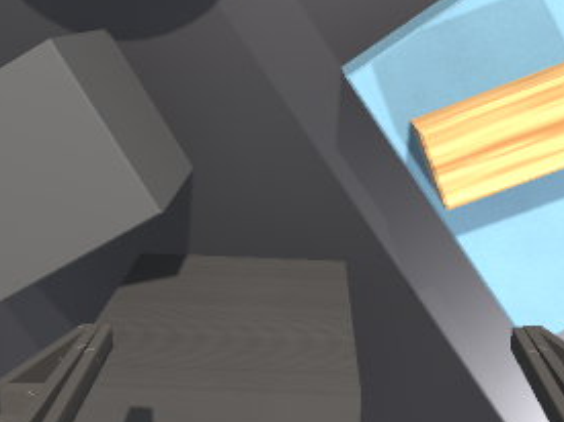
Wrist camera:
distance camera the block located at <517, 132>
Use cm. ~18.7 centimeters
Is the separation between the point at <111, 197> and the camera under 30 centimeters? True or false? true
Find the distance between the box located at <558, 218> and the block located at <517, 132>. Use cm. ~4.0 centimeters
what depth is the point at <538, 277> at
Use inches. ~8.6 inches
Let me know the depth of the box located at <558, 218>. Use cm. ~21.3 centimeters
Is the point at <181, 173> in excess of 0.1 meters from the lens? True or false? true
